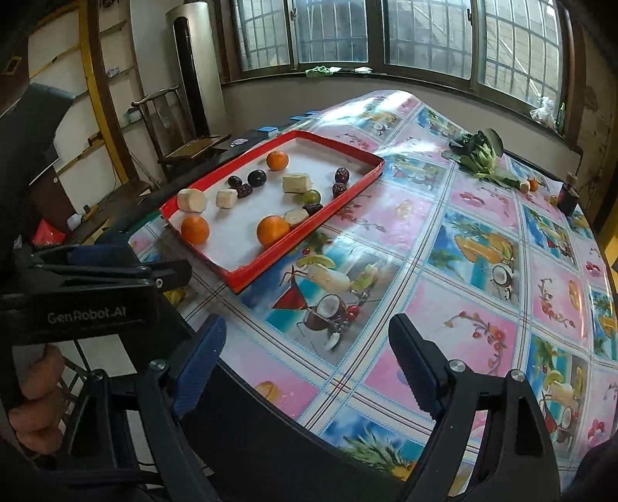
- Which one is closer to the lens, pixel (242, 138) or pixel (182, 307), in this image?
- Pixel (182, 307) sits closer.
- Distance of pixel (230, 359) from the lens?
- Looks like 18.1 cm.
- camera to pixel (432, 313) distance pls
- Around 19.4 cm.
